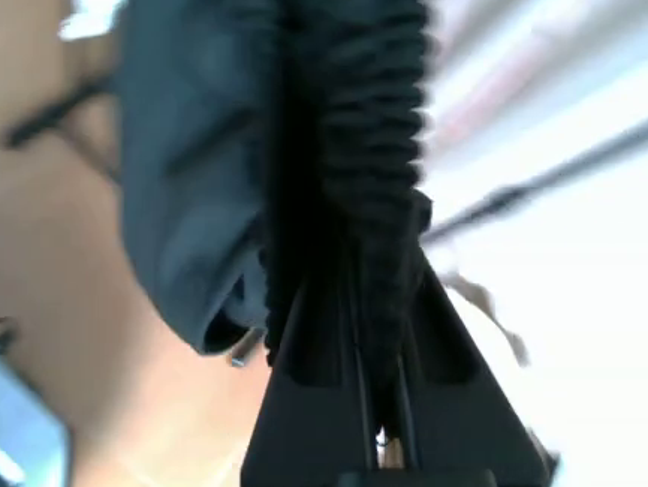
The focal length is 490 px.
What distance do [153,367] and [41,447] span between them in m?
0.35

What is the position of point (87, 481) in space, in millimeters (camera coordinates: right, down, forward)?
(-507, 510, 1031)

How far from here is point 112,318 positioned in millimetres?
1141

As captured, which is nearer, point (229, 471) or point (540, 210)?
point (540, 210)

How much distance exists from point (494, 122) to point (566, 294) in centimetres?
42.2

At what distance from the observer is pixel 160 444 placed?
43.78 inches

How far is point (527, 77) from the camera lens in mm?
811

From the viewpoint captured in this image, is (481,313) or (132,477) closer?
(132,477)

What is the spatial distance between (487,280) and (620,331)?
0.31 m

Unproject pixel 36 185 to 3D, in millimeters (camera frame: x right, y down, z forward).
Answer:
(-676, -138, 1146)

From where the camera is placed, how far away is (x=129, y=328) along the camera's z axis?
1.15 metres

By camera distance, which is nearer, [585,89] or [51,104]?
[585,89]

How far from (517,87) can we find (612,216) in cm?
27.6

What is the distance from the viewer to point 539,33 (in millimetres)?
751

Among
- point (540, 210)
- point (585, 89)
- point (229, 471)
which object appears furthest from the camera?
point (229, 471)

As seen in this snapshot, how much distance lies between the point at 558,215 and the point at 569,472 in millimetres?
967

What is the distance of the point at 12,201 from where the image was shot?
1114mm

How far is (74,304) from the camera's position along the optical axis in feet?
3.65

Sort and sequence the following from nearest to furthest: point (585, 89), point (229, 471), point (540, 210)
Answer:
point (585, 89), point (540, 210), point (229, 471)

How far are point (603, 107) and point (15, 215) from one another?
1.19 metres

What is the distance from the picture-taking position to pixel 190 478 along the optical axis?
3.676 feet

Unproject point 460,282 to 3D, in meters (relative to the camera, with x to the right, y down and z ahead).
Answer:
(0.350, 0.099, 1.260)

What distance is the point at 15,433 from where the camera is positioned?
0.80m
